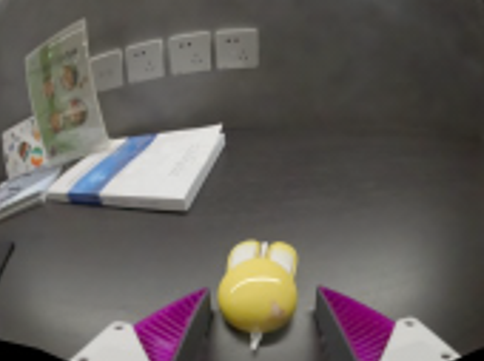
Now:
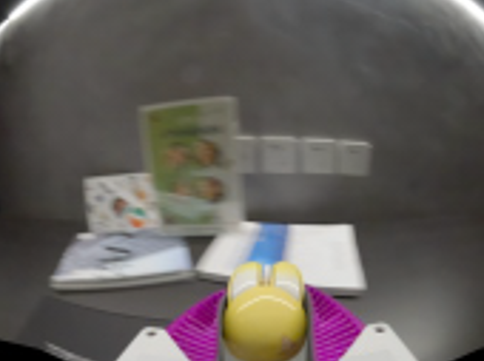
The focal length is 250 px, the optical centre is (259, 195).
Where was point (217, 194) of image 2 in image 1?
[81, 115]
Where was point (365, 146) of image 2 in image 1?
[248, 32]
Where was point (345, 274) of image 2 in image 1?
[176, 181]
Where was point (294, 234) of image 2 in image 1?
[152, 143]
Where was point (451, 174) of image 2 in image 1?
[394, 71]
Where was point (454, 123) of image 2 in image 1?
[390, 10]
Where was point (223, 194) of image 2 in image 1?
[85, 114]
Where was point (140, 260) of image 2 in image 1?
[22, 192]
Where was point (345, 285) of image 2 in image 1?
[164, 194]
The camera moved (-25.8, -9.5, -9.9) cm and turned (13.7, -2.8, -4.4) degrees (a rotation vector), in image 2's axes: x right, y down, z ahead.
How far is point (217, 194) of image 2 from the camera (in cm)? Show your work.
Match in image 1: (81, 115)
Lens distortion: too large to triangulate
Depth ≈ 56.2 cm
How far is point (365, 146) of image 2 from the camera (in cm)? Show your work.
Match in image 1: (248, 32)
Lens distortion: too large to triangulate
Depth ≈ 61.5 cm
